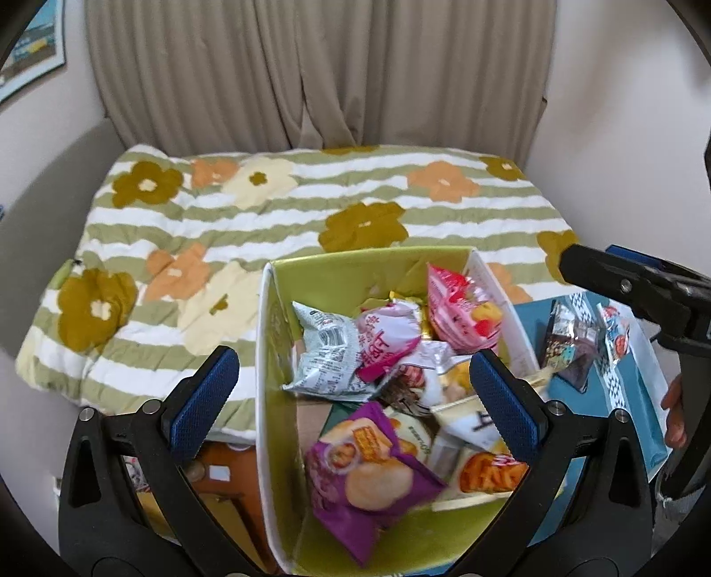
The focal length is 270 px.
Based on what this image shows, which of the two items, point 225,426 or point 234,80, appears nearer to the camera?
point 225,426

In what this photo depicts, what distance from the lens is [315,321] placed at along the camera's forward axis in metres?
0.290

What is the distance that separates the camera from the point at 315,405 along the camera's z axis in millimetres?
299

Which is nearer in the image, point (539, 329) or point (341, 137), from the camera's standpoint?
point (539, 329)

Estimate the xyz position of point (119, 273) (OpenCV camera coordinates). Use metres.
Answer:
(-0.672, -0.010, 0.573)

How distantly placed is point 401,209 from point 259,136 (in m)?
0.738

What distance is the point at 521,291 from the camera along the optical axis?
64.7cm

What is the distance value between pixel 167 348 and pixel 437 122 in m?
1.320

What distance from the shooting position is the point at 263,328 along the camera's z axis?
237mm

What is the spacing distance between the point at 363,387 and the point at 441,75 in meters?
1.194

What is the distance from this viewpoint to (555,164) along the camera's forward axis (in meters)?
0.958

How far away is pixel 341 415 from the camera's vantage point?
0.284 metres

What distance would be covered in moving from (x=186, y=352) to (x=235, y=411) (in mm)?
183

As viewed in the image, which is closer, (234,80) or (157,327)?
(157,327)

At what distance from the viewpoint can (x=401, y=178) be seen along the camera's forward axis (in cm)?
97.0

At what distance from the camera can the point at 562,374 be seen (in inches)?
11.84

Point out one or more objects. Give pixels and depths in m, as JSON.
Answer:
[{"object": "green-lined white box", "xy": [356, 275], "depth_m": 0.308}, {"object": "purple chip bag", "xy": [369, 475], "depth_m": 0.155}, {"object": "orange-brown floor", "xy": [246, 482], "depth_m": 0.365}, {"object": "pink marshmallow bag", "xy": [462, 311], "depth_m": 0.250}, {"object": "striped flower quilt", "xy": [267, 213], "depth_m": 0.839}]

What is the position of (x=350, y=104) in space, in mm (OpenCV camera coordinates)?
(-14, -709, 975)
